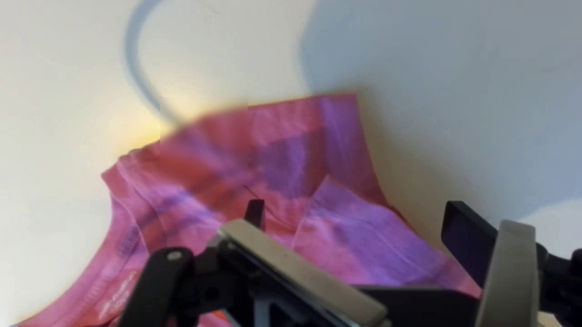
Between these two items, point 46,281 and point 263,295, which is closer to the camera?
point 263,295

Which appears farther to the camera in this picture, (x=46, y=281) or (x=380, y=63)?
(x=46, y=281)

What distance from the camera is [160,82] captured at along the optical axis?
0.601 feet

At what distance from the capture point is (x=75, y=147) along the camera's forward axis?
7.56 inches

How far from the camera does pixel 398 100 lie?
0.19 metres

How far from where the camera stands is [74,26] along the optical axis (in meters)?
0.17

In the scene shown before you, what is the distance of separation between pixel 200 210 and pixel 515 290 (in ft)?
0.52

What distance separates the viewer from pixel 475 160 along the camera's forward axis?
0.20m

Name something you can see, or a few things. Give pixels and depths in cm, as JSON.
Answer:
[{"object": "garment", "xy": [364, 231], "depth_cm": 19.7}]

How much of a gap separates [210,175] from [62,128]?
0.282 feet

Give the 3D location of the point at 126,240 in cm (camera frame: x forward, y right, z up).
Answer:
(20.6, -10.3, -4.7)

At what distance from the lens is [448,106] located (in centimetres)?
19.4

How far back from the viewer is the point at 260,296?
0.309ft

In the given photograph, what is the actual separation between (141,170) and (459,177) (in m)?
0.19

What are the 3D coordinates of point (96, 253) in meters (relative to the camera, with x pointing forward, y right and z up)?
(0.210, -0.123, -0.055)

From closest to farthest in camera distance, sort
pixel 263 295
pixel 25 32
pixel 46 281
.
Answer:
pixel 263 295 → pixel 25 32 → pixel 46 281

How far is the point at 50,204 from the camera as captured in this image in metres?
0.20

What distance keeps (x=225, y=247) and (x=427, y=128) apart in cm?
14.3
